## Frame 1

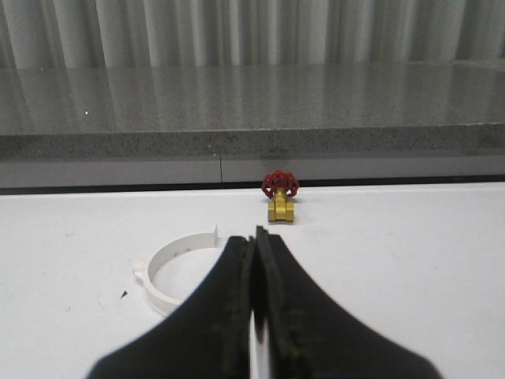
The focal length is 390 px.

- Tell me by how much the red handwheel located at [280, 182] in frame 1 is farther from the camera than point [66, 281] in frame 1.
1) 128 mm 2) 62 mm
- 1) 128 mm
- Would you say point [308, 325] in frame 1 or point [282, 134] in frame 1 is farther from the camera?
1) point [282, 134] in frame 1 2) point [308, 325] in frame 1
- 1) point [282, 134] in frame 1
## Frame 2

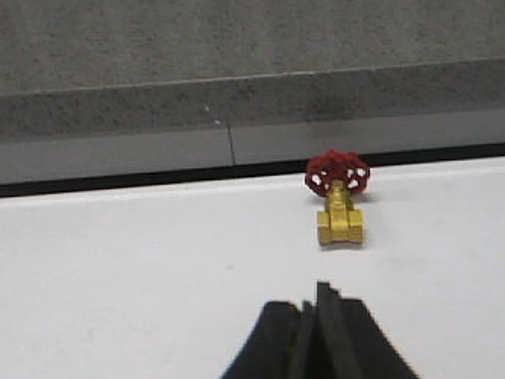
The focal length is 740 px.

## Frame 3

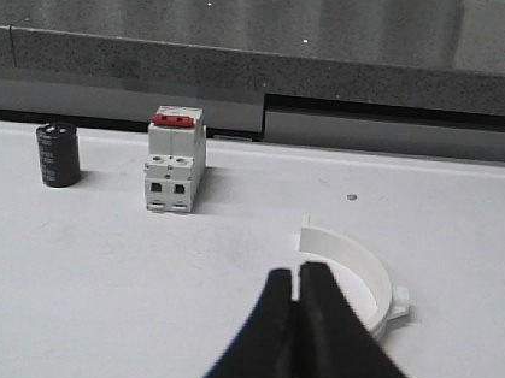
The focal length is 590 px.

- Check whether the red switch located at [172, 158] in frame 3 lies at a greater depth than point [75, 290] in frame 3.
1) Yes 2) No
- 1) Yes
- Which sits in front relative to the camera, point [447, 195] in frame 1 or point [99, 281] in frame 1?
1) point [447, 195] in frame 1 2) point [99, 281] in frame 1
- 2) point [99, 281] in frame 1
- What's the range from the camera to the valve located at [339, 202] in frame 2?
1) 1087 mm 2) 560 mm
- 2) 560 mm
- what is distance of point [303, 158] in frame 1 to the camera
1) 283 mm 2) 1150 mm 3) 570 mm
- 3) 570 mm
